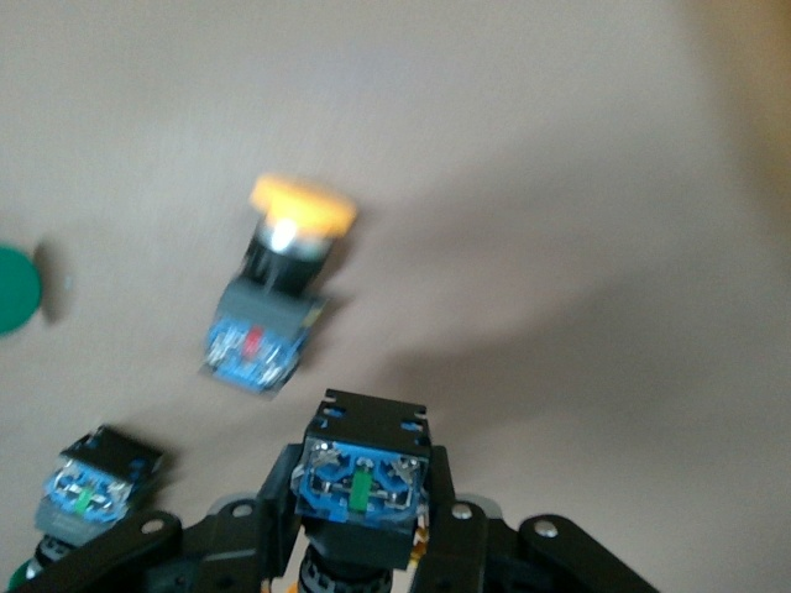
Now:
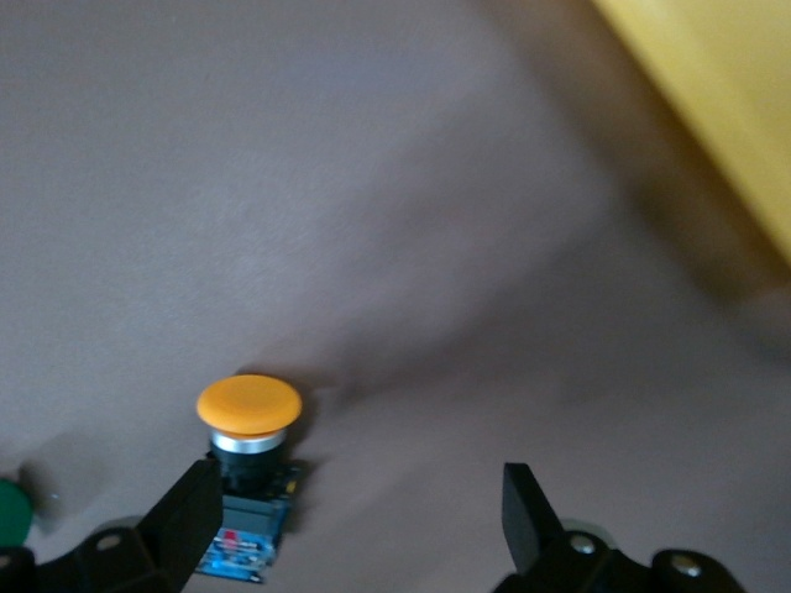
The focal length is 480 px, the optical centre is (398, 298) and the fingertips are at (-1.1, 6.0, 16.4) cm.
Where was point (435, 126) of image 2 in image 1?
out of view
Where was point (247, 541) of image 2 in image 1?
[272, 342]
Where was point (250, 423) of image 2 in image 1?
[310, 213]
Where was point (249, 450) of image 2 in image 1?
[293, 252]
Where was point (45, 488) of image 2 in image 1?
[60, 269]
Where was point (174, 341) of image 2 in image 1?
[226, 147]
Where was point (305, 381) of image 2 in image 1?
[359, 203]
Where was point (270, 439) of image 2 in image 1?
[316, 246]
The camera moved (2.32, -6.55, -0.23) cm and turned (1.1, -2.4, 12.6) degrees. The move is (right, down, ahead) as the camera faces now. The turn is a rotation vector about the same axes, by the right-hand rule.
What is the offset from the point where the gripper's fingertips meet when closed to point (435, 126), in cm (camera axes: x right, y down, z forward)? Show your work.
Same point in image 1: out of view, so can't triangulate
Depth by eye ≈ 18.7 cm
Right of the camera = (x - centre x) * depth / focal length = (435 - 398) * 18.7 / 480 = 1.4 cm
Down from the camera = (y - centre y) * depth / focal length = (126 - 298) * 18.7 / 480 = -6.7 cm
From the fingertips = (right, down, depth) - fingertips = (1.4, -6.7, 18.7) - (-1.1, 6.0, 16.4) = (2.5, -12.7, 2.3) cm
Between the fingers? no
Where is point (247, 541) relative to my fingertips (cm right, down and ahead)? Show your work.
Same point in image 1: (272, 342)
Lens distortion: small
Corrected for the turn = (272, 342) rotated by (-1.1, 2.4, -12.6) degrees = (306, 375)
Shift in y = 375 - 541 = -166 px
Pixels from centre = 375 - 298 = 77 px
Depth = (focal length * move down - pixels from centre * move ahead) / shift = (480 * (-6.55) - 77 * (-0.23)) / (-166) = (-3144 - (-17.71)) / (-166) = -3126.29 / (-166) = 18.8 cm
Right of the camera = (x - centre x) * depth / focal length = (247 - 398) * 18.8 / 480 = -5.9 cm
Down from the camera = (y - centre y) * depth / focal length = (541 - 298) * 18.8 / 480 = 9.5 cm
From the fingertips = (right, down, depth) - fingertips = (-5.9, 9.5, 18.8) - (-1.1, 6.0, 16.4) = (-4.8, 3.5, 2.4) cm
Between the fingers? no
